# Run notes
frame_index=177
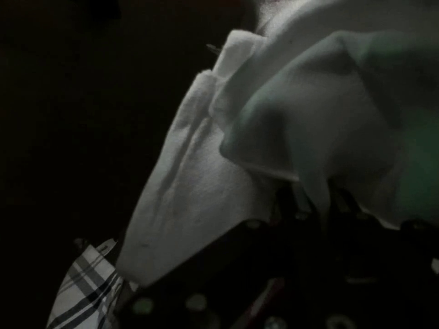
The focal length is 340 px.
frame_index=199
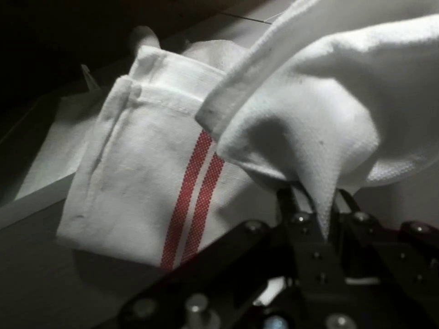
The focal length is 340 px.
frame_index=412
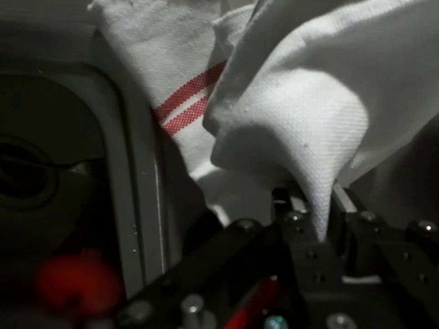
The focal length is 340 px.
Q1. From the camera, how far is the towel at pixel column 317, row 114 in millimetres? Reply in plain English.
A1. About 134 mm from the camera.

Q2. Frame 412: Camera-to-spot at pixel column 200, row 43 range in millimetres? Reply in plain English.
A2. 198 mm from the camera.

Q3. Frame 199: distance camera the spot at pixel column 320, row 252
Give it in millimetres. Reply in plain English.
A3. Around 97 mm.

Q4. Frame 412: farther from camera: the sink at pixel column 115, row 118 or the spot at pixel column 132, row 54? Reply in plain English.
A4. The sink at pixel column 115, row 118, I'd say.

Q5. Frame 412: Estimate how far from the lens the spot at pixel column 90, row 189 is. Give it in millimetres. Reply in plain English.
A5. Roughly 482 mm.

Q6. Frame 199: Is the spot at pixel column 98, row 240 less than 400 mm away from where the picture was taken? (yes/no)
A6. yes

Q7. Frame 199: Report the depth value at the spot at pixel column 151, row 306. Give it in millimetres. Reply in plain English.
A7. About 84 mm.

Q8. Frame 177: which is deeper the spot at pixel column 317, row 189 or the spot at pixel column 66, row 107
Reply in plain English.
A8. I'd go with the spot at pixel column 66, row 107.

